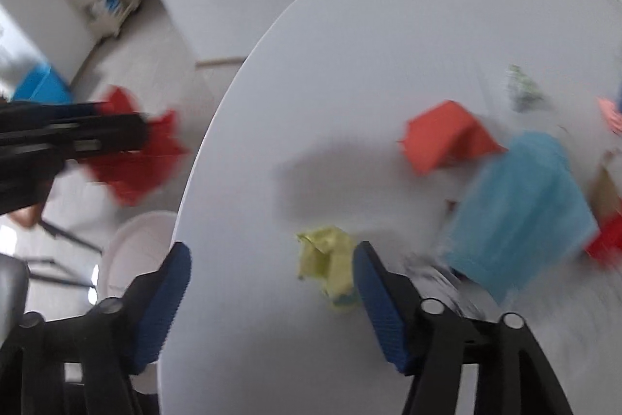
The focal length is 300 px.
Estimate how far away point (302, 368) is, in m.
0.150
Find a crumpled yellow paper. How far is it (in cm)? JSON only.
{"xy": [328, 260], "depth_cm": 16.2}
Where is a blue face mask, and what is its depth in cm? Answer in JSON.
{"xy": [525, 201], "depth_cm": 12.5}
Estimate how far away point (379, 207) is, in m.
0.185
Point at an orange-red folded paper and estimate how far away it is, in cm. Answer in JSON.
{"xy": [447, 138], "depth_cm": 16.4}
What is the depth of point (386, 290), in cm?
8.2
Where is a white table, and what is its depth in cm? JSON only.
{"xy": [320, 94], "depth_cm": 23.6}
